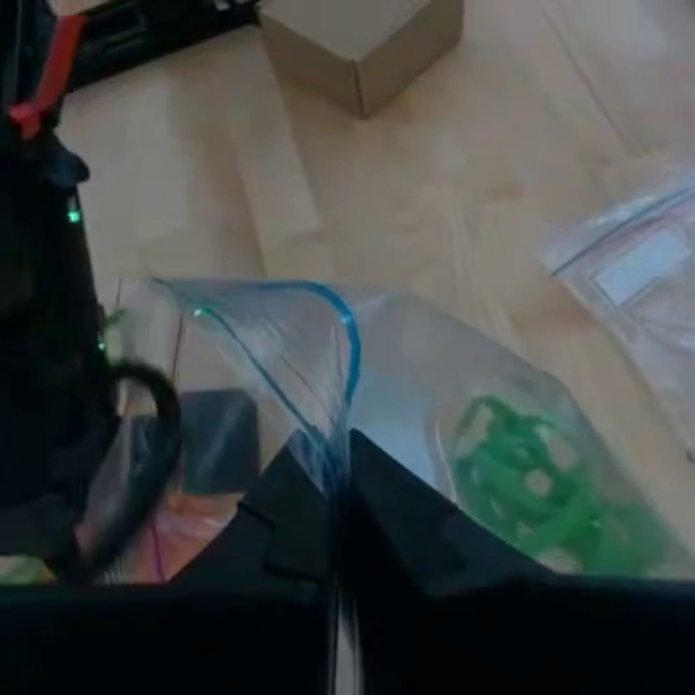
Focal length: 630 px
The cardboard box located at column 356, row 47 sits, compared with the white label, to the left in the photo.
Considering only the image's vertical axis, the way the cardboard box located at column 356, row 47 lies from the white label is up.
